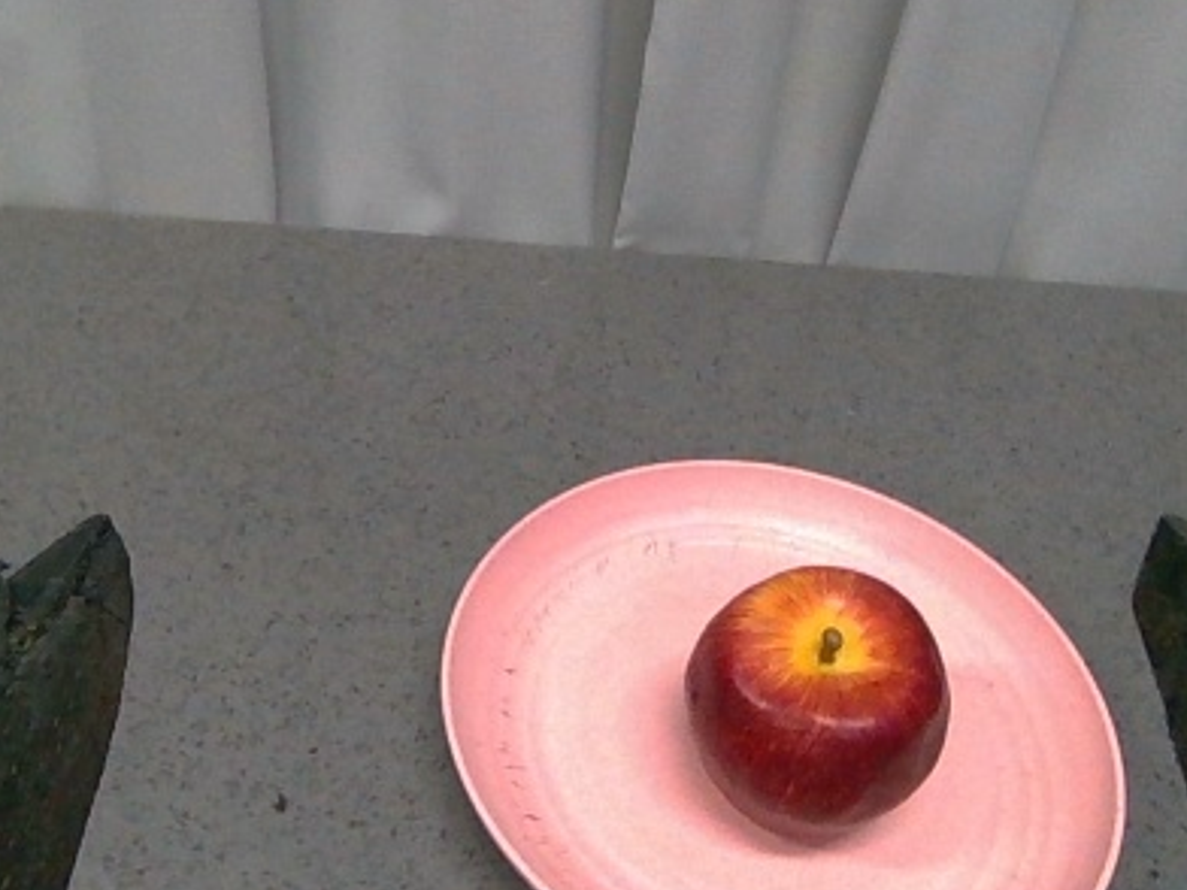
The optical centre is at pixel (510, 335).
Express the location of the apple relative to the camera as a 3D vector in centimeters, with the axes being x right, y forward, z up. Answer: 9.1, 35.7, -10.3
